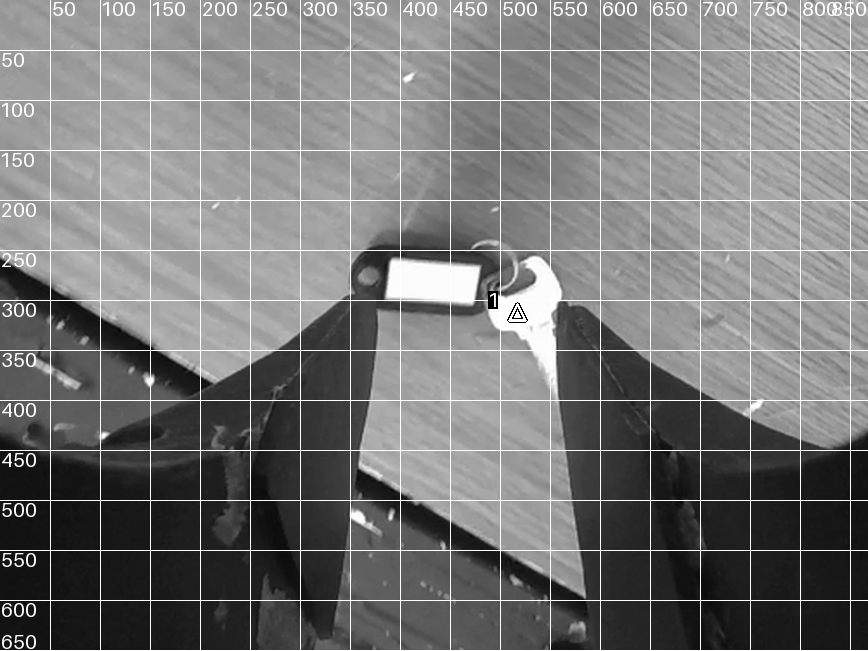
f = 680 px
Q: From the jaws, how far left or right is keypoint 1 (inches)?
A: 0.6 inches right
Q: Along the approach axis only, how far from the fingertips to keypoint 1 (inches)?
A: About 1.7 inches
